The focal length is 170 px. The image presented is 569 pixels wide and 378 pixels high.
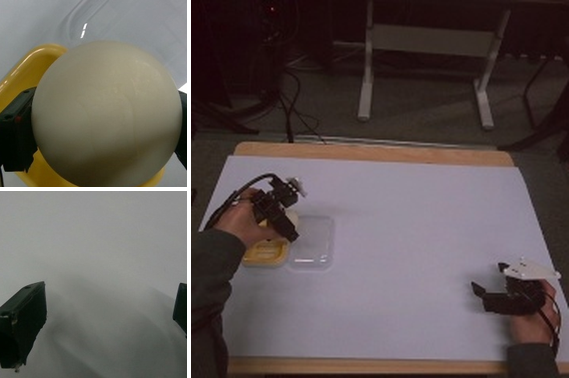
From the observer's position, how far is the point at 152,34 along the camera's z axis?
0.486ft

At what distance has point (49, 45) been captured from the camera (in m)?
0.119

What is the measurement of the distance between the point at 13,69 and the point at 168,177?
0.165 meters

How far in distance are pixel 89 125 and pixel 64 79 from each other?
21 mm

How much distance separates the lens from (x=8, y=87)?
0.412 ft

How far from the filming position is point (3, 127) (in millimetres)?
66

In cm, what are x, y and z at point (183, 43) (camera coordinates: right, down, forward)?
(7.5, -4.1, 14.8)

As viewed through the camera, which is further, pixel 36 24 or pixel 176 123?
pixel 36 24

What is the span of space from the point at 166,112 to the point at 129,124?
17 mm

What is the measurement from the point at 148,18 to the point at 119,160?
122mm

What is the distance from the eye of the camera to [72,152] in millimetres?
74

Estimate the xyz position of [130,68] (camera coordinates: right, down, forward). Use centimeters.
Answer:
(1.5, -1.0, 7.0)

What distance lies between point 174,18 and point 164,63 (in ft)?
0.120

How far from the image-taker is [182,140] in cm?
7.9

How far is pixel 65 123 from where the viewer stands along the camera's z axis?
7.1 centimetres

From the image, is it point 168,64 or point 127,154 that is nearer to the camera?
point 127,154

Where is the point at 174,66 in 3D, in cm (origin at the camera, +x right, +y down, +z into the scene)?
(6.8, -2.3, 15.1)

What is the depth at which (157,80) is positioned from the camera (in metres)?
0.072

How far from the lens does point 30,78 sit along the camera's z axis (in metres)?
0.136

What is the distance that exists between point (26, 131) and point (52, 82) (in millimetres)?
25

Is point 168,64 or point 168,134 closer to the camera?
point 168,134
